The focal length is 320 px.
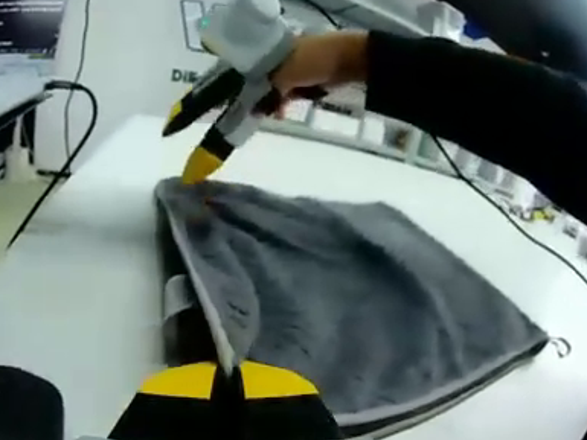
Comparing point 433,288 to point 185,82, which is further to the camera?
point 185,82

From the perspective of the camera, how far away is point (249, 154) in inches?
27.22

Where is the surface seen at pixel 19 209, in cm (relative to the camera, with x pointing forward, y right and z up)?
(150.6, -171.6, 7.0)

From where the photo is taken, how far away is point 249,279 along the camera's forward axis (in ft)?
0.670

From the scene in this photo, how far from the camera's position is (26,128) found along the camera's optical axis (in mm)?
1795

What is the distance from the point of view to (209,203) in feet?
1.061

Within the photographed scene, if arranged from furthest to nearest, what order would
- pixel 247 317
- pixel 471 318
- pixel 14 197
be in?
pixel 14 197 > pixel 471 318 > pixel 247 317

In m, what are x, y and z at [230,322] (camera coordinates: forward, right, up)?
(0.154, -0.030, -0.051)

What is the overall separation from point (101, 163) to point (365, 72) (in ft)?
1.247

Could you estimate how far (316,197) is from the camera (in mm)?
501

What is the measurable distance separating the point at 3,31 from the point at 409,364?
414 millimetres

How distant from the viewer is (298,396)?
87mm

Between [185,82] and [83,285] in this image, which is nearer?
[83,285]

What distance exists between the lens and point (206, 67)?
2.404 metres

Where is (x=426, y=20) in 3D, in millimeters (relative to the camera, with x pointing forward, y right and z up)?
(2518, 1400, 1875)

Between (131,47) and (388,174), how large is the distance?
225.9 centimetres

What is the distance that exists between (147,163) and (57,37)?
27.4 centimetres

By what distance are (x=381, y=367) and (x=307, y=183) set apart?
431 mm

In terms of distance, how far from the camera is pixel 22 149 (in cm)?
176.4

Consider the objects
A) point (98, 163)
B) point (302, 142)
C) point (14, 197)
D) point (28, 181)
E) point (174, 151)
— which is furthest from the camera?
point (28, 181)

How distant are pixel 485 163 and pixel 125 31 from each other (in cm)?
402.3

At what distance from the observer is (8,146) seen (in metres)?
1.672

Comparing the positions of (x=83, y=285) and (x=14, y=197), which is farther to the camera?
(x=14, y=197)
